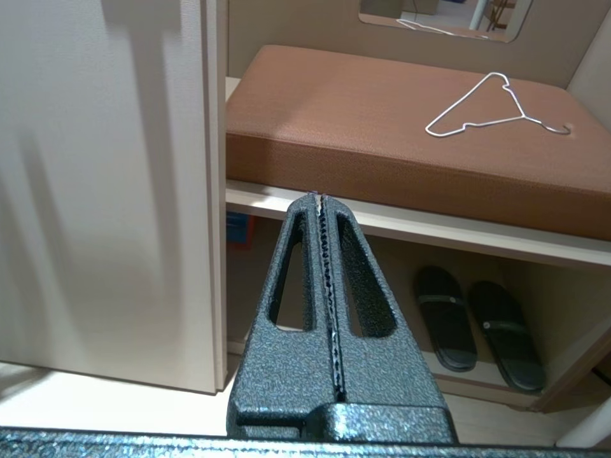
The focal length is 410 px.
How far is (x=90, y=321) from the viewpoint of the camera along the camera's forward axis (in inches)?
26.85

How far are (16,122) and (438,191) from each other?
565 millimetres

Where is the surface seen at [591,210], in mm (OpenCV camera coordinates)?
(420, -28, 632)

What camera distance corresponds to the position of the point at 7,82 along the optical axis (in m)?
0.426

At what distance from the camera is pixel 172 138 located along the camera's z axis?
46.1cm

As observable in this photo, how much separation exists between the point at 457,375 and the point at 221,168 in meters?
0.611

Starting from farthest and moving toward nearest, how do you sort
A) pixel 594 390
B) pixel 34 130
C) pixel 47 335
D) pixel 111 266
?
pixel 594 390, pixel 47 335, pixel 111 266, pixel 34 130

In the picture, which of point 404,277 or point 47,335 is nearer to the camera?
point 47,335

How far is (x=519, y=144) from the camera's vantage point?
0.669 meters

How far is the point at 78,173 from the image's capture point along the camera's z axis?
1.623 feet

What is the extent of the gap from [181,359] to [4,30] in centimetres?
55.6

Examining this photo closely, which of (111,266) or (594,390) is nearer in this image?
(111,266)

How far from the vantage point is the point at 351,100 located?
2.394 feet

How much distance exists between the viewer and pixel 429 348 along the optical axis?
2.818ft

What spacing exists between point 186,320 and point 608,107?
853 millimetres

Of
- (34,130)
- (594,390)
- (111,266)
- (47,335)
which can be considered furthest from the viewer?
(594,390)

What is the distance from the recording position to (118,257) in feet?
1.900

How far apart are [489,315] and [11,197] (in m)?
0.890

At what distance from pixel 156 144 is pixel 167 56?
102 millimetres

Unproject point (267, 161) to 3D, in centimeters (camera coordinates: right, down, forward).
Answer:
(-5.9, -10.5, 63.9)

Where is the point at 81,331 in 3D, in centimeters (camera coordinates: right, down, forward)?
(-39.7, 18.2, 70.4)

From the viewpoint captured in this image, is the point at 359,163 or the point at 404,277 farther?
the point at 404,277

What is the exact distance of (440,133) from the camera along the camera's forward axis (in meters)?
0.669
